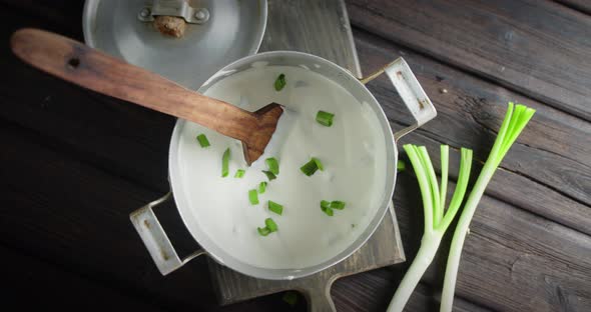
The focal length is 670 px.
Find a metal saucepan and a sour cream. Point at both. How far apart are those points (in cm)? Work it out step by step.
Metal saucepan: at (329, 72), depth ~ 59.1 cm
Sour cream: at (291, 186), depth ~ 61.7 cm
Offset across the image ~ 10.8 cm
Depth offset = 61.7 - 59.1 = 2.6 cm
Distance = sqrt(offset across the image**2 + depth offset**2) = sqrt(10.8**2 + 2.6**2) = 11.1 cm
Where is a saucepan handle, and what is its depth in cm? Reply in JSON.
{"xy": [158, 238], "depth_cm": 56.2}
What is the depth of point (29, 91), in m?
0.68
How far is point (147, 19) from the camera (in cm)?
65.0
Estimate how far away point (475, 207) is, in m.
0.67
